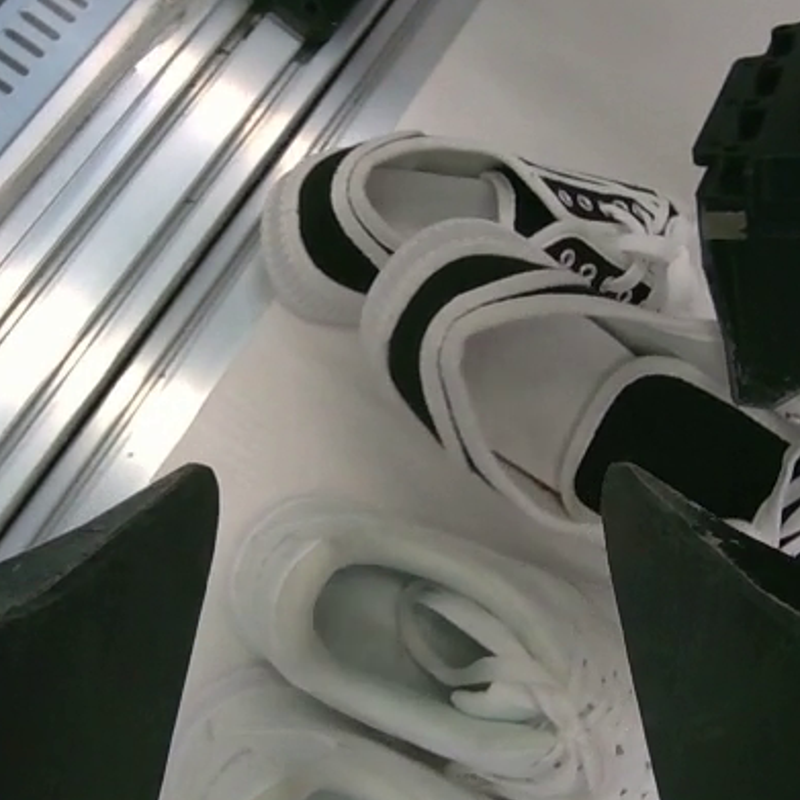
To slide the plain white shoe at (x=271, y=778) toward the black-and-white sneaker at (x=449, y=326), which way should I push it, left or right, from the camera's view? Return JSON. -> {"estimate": "right"}
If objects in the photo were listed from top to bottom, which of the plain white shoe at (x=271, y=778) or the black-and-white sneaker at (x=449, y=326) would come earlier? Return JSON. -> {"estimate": "the black-and-white sneaker"}
